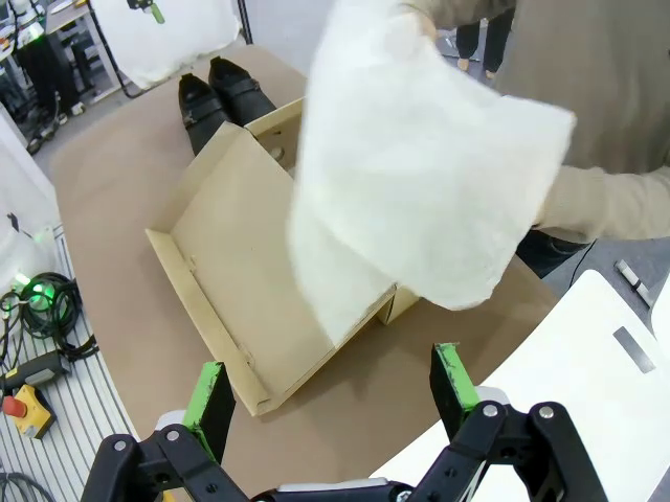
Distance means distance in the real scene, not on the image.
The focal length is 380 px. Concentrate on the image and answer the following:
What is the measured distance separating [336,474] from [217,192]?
16.17 inches

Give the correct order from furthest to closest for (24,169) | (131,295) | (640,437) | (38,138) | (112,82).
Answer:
(112,82)
(38,138)
(24,169)
(131,295)
(640,437)

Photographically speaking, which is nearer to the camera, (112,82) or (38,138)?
(38,138)

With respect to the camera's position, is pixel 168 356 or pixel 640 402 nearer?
pixel 640 402

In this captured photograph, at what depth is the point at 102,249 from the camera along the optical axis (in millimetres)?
573

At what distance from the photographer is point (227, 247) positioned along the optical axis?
19.88 inches

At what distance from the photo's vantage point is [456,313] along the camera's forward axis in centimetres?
50.0

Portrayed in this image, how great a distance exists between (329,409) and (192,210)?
0.352m

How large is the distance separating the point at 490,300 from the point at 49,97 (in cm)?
301.5

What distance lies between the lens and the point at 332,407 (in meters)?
0.445

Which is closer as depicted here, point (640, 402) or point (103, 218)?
point (640, 402)

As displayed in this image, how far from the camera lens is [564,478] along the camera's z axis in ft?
0.210

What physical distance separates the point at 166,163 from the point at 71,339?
16.38 inches

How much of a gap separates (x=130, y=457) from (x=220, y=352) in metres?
0.385

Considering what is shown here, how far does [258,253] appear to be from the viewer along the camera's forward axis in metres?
0.476

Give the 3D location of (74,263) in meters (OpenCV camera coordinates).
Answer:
(-0.462, 0.006, 0.561)

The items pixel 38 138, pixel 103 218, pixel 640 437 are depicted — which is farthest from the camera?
pixel 38 138

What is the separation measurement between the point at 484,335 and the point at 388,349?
134 millimetres

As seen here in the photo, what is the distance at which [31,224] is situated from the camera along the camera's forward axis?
5.004 ft

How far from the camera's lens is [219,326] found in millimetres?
487

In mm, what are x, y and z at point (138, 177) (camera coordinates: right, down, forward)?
(-379, -159, 651)

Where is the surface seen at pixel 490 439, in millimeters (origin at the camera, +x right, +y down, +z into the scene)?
(38, 45, 81)

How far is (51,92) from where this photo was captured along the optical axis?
6.553 feet
